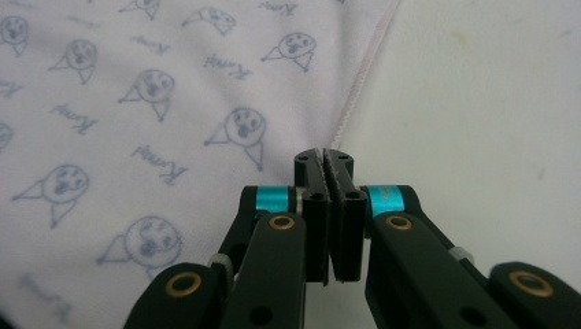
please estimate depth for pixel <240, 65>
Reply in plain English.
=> Approximately 15.6 cm.
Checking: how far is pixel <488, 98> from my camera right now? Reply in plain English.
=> Somewhere near 13.8 cm.
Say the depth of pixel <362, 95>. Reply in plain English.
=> That's 14.3 cm.
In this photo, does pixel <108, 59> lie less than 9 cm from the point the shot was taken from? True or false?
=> false
